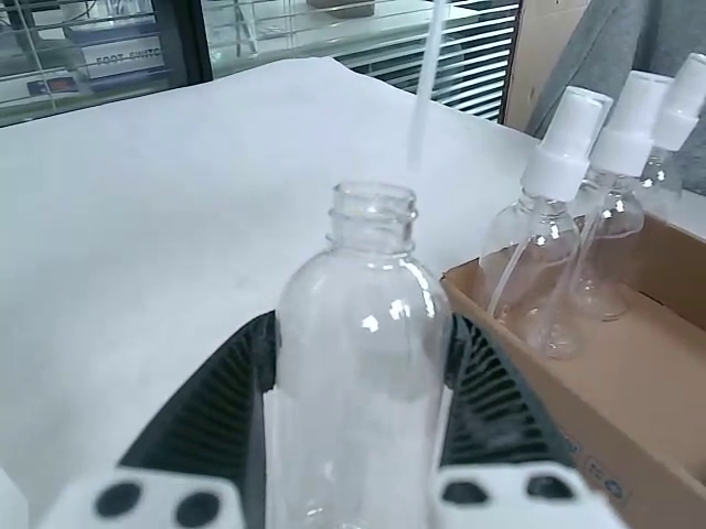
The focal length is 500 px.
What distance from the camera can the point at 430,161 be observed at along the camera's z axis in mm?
508

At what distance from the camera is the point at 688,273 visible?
298 mm

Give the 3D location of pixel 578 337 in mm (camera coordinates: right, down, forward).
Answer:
(127, 44, 298)

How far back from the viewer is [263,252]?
1.208 feet

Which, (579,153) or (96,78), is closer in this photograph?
(579,153)

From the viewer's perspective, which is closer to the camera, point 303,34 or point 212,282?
point 212,282

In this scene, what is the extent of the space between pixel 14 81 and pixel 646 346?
0.79 meters

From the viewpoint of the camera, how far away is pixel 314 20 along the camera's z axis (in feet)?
2.68

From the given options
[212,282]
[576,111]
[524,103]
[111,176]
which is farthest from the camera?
[524,103]

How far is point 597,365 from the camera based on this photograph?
11.14 inches

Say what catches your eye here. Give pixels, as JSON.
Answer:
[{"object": "open bottle", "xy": [359, 376]}]

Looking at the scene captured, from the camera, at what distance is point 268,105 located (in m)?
0.63

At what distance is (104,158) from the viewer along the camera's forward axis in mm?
488

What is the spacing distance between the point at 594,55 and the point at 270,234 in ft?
1.14

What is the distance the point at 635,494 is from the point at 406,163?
36.6 cm

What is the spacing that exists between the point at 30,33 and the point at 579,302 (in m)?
0.74

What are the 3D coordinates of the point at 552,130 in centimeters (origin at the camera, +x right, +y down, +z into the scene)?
(7.6, -5.5, 20.4)

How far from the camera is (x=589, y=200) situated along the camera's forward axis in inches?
9.27
